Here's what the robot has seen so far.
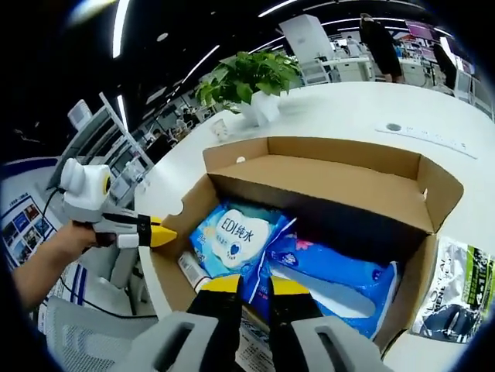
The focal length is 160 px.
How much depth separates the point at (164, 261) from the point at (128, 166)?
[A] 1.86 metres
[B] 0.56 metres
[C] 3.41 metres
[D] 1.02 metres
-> [B]
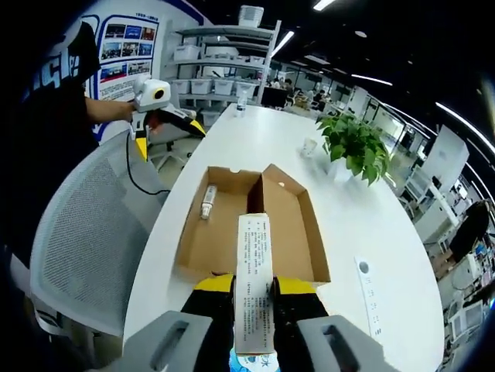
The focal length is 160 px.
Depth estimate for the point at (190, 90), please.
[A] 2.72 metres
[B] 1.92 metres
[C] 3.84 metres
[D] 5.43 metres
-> [B]
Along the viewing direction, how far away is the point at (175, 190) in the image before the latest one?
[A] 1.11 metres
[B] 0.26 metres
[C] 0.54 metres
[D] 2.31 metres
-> [C]
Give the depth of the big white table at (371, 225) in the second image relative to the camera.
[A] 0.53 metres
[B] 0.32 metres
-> [A]
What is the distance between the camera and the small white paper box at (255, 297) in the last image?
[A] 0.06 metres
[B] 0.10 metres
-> [B]
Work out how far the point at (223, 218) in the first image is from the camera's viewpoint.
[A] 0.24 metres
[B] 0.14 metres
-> [A]
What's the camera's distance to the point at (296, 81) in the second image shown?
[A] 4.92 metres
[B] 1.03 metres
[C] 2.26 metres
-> [A]
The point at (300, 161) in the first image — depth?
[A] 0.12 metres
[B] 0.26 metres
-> [B]
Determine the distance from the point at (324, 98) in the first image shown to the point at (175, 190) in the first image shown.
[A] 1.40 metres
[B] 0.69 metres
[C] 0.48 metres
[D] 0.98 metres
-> [B]
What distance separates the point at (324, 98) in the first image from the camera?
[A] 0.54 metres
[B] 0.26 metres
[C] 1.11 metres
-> [A]
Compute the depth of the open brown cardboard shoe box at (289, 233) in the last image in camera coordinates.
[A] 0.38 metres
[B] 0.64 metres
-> [A]
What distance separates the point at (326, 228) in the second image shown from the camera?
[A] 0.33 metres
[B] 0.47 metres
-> [B]
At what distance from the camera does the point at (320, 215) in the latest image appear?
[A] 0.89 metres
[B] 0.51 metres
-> [B]
